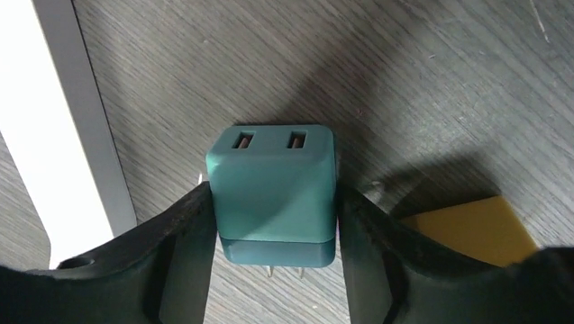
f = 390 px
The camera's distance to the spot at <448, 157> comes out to 138 millimeters.
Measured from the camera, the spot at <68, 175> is 141 millimeters away.
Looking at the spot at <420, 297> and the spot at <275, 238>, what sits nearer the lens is the spot at <420, 297>.
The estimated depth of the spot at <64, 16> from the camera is 124 millimeters.
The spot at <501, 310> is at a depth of 45 millimeters.
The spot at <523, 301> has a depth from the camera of 41 millimeters.
